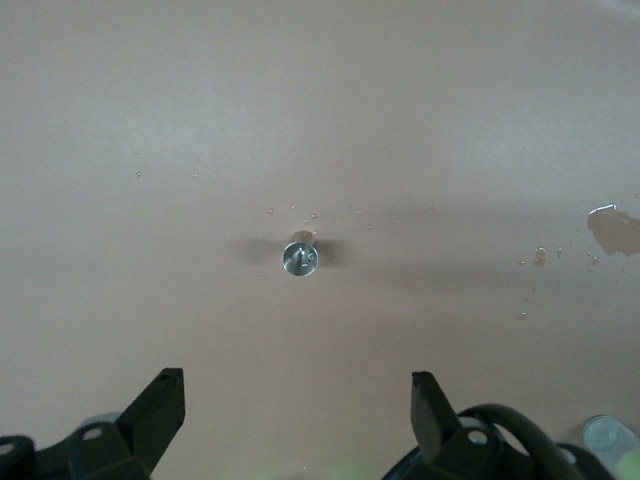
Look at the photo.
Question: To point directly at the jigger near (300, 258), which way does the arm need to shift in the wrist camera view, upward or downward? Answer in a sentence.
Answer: Seen from the hand camera, aiming at the jigger near (300, 258) calls for a shift up.

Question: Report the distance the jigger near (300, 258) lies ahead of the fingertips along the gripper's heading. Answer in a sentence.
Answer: Counting only the direction the gripper points, the jigger near (300, 258) is ahead of the jaw tips by 0.361 metres.

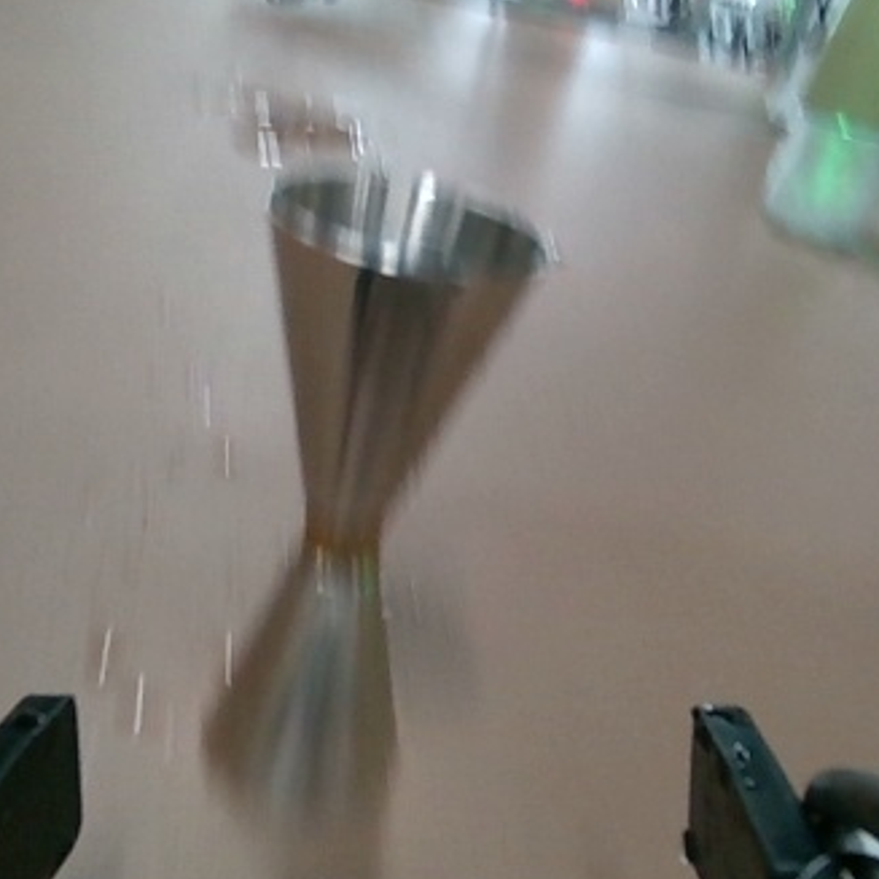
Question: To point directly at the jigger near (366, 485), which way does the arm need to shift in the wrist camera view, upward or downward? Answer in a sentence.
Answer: Seen from the hand camera, aiming at the jigger near (366, 485) calls for a shift up.

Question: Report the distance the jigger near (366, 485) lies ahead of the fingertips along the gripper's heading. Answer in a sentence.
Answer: Counting only the direction the gripper points, the jigger near (366, 485) is ahead of the jaw tips by 0.071 metres.

